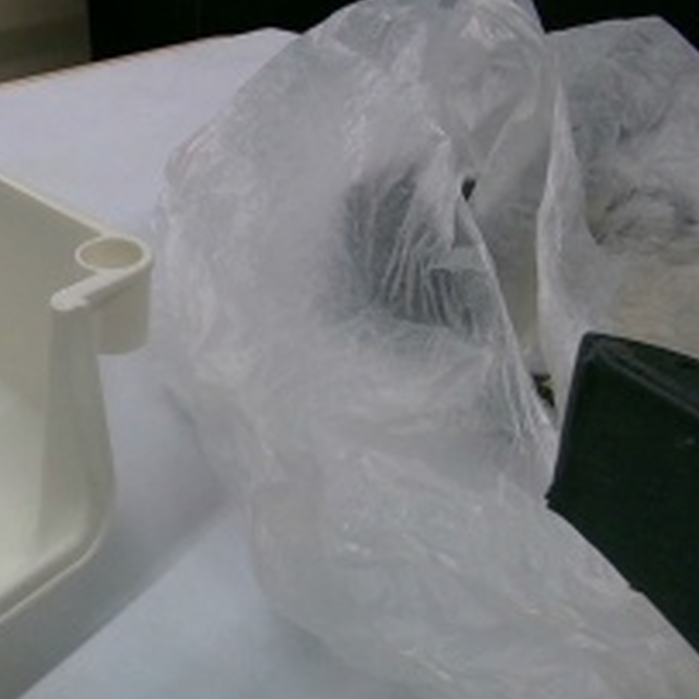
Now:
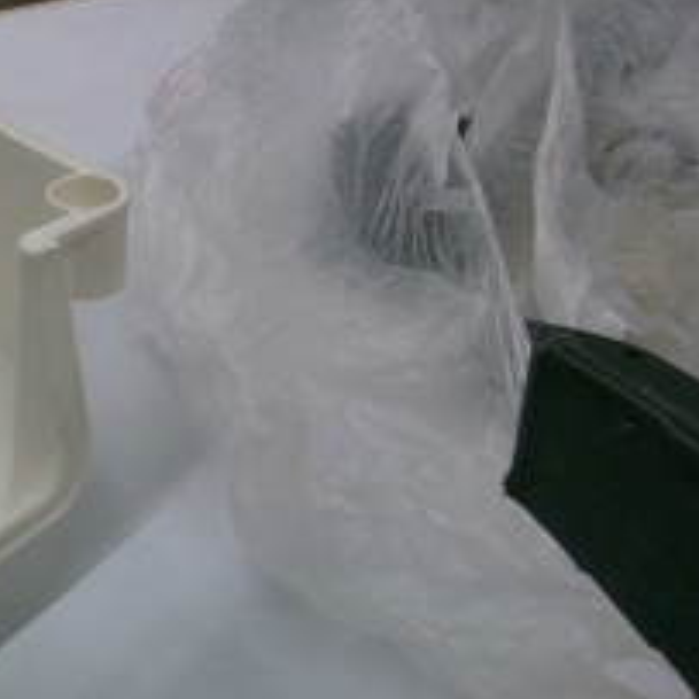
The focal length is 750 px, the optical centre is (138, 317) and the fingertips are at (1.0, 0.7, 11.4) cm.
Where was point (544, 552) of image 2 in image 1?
[554, 596]
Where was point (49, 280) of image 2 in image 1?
[78, 336]
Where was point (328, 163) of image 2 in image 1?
[340, 224]
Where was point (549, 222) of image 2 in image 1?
[551, 278]
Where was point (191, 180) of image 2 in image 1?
[209, 241]
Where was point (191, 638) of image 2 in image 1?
[215, 683]
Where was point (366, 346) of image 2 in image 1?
[379, 397]
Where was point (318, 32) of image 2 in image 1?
[329, 101]
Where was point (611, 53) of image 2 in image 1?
[608, 118]
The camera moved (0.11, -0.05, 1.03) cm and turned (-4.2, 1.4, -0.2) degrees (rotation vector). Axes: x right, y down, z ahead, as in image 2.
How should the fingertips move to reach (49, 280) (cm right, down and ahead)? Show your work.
Match in image 1: (78, 336)
Lens distortion: small
With the camera's turn undone = (78, 336) rotated by (4.2, -1.4, 0.2) degrees = (59, 281)
Shift in x = 59 − 49 = 10 px
Pixels from centre = 59 − 138 = -79 px
Depth = (focal length × move right − pixels from centre × move ahead) / shift = (750 × 0.11 − (-79) × 1.03) / 10 = (82.5 − (-81.37)) / 10 = 163.87 / 10 = 16.4 cm
Right of the camera = (x − centre x) × depth / focal length = (49 − 138) × 16.4 / 750 = -1.9 cm
Down from the camera = (y − centre y) × depth / focal length = (280 − 317) × 16.4 / 750 = -0.8 cm
From the fingertips = (right, down, depth) − fingertips = (-1.9, -0.8, 16.4) − (1.0, 0.7, 11.4) = (-2.9, -1.5, 5.0) cm
If I closed now, would that point be between the fingertips? no
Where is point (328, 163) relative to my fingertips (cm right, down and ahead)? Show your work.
Match in image 1: (340, 224)
Lens distortion: small
With the camera's turn undone = (340, 224) rotated by (4.2, -1.4, 0.2) degrees = (323, 169)
Shift in y = 169 − 163 = 6 px, too small to triangulate
Depth by eye ≈ 20.8 cm
Right of the camera = (x − centre x) × depth / focal length = (328 − 138) × 20.8 / 750 = 5.3 cm
Down from the camera = (y − centre y) × depth / focal length = (163 − 317) × 20.8 / 750 = -4.3 cm
From the fingertips = (right, down, depth) − fingertips = (5.3, -4.3, 20.8) − (1.0, 0.7, 11.4) = (4.3, -5.0, 9.4) cm
If I closed now, would that point be between the fingertips? no
